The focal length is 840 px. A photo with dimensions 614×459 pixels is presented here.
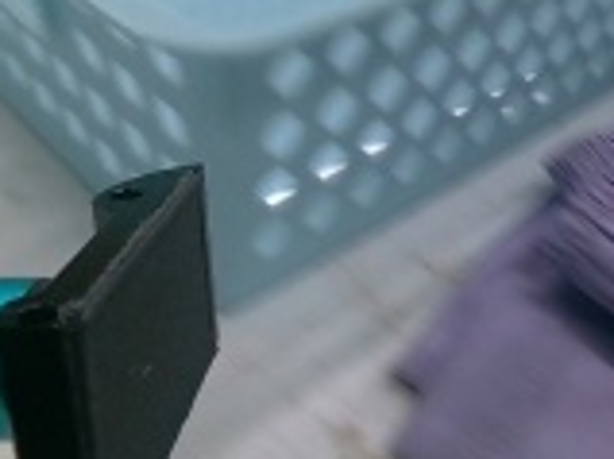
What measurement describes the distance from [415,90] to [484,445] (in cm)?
8.3

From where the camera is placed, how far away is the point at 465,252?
0.232 m

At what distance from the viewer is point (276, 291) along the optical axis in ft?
0.710

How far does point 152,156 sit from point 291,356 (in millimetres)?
57

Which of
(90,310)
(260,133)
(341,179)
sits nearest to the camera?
(90,310)

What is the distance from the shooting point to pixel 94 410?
0.066m

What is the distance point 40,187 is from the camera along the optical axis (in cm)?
23.7

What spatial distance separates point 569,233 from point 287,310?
7.2 centimetres

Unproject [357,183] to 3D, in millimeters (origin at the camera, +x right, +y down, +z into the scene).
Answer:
(13, -12, 209)

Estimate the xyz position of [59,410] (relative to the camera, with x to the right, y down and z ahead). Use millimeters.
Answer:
(-18, 13, 65)

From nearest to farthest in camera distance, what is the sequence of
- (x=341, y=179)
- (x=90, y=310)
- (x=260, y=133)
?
(x=90, y=310) → (x=260, y=133) → (x=341, y=179)

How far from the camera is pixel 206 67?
152mm

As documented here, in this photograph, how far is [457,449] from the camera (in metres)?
0.181

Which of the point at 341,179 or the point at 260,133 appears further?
the point at 341,179

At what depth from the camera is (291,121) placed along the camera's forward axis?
0.173 meters

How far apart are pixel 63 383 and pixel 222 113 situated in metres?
0.102

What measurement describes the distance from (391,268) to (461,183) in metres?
0.043

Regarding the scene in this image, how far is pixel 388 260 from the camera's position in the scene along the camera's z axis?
0.227 meters

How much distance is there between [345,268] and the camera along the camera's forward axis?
0.736 ft

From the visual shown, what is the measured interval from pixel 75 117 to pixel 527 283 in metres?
0.120

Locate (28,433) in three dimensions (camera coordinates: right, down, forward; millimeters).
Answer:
(-21, 15, 66)

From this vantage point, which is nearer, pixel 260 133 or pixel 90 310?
pixel 90 310
